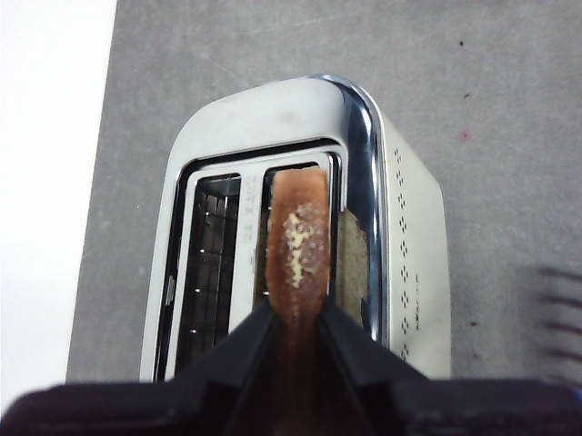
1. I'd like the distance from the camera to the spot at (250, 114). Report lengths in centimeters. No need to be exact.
~26 centimeters
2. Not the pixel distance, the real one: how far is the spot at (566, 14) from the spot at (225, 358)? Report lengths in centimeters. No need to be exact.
~40 centimeters
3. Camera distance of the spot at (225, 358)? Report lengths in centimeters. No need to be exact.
~9 centimeters
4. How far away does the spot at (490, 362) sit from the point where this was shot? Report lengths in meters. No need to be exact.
~0.32 meters
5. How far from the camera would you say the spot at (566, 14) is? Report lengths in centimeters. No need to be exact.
~34 centimeters
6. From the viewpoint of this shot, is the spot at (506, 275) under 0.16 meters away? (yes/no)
no
